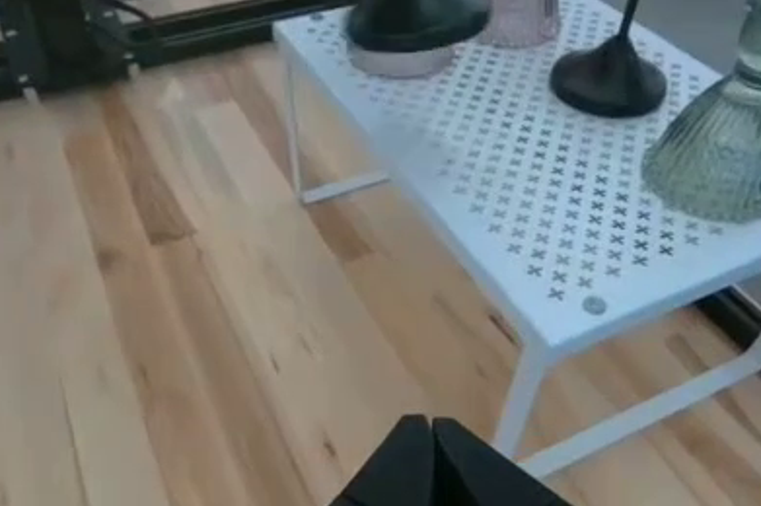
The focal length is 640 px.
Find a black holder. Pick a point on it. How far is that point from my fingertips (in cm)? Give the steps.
Where the fingertips would meet: at (433, 443), depth ~ 10.9 cm
Black holder: at (606, 80), depth ~ 37.0 cm
Forward = object depth - fingertip depth = 37.0 - 10.9 = 26.1 cm
Right of the fingertips ~ 12.7 cm
Down from the fingertips ~ -16.8 cm
Distance = sqrt(forward**2 + right**2 + down**2) = sqrt(26.1**2 + 12.7**2 + (-16.8)**2) = 33.5 cm
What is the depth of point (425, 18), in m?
0.27
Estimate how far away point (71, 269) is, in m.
0.51
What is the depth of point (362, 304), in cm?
48.5
